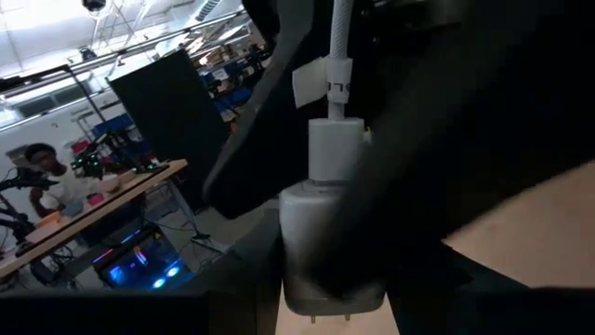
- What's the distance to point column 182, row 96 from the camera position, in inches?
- ~115.5 in.
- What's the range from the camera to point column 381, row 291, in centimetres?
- ~8.9 cm.
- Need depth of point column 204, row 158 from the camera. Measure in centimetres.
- ~301.2 cm.
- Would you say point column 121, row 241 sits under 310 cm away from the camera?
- Yep.
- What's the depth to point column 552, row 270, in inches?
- ~11.2 in.
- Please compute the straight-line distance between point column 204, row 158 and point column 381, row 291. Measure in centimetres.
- ~308.7 cm.
